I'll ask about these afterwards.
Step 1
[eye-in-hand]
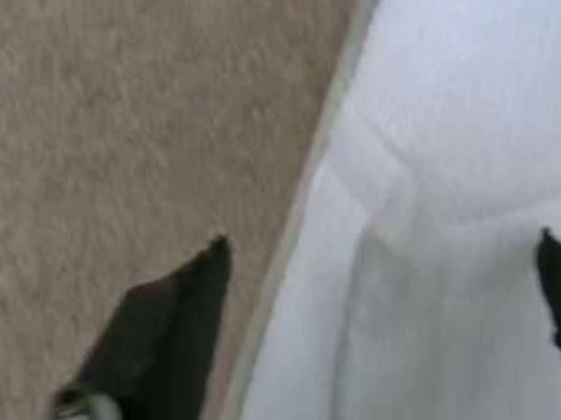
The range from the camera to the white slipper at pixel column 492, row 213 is 0.15 m.
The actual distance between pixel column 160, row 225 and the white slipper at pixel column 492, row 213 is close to 0.11 m.
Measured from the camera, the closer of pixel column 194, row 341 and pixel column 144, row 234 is pixel column 194, row 341.
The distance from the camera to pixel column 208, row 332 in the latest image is 0.11 m.
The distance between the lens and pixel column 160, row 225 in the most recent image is 0.19 m.
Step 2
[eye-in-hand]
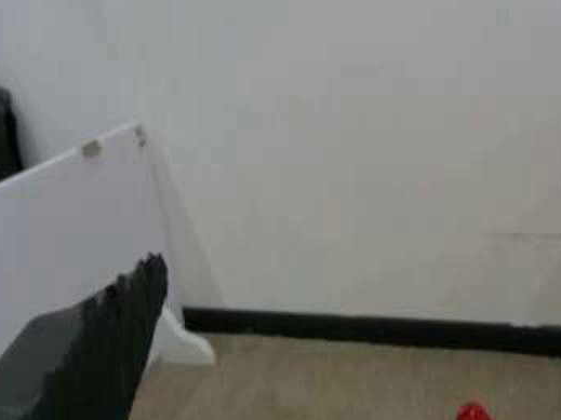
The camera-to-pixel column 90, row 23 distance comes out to 1.29 m.
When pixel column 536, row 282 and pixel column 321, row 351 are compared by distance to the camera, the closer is pixel column 536, row 282.
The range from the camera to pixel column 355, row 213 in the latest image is 1.13 m.
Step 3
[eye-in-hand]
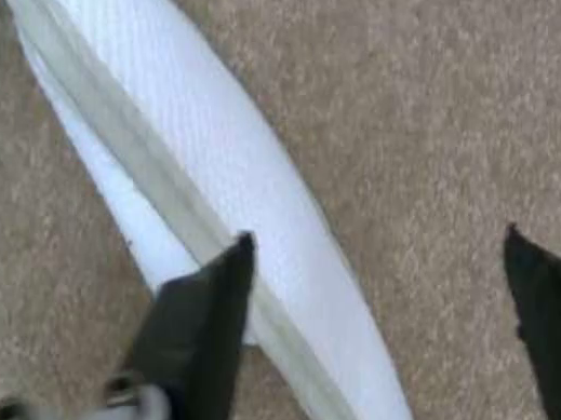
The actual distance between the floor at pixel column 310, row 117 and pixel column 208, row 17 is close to 0.06 m.
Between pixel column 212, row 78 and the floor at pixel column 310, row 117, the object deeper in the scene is the floor at pixel column 310, row 117.
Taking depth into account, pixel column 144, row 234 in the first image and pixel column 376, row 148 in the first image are 0.08 m apart.
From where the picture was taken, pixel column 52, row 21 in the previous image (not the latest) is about 1.33 m away.
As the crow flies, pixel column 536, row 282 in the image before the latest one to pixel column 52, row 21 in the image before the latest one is 1.18 m.
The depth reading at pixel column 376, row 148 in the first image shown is 0.17 m.
